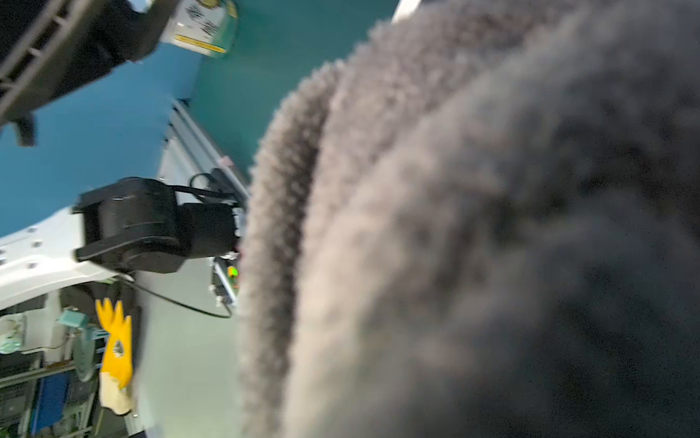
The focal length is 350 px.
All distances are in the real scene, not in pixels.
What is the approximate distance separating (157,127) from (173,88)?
7.8 centimetres

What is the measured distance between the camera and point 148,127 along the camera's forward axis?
0.672 m

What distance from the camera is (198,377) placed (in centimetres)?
58.1

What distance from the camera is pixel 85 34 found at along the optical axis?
0.154m

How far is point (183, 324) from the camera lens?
628 millimetres

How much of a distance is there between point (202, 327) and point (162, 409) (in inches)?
8.07

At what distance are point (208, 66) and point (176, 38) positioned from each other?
0.098 meters

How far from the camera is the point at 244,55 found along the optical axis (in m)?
0.507

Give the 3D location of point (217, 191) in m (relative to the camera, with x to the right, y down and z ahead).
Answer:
(-0.173, -0.038, 0.514)

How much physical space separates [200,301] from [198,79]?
1.095ft

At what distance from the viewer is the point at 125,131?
66.2 centimetres

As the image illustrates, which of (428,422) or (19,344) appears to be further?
(19,344)

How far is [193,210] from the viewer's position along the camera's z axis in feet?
1.436

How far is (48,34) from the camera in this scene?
0.149 m

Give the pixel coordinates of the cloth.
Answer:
(584,249)

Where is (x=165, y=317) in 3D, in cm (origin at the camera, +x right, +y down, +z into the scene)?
(-30.7, 15.4, 68.4)

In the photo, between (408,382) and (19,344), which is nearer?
(408,382)

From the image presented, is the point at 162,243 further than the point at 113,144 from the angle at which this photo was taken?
No
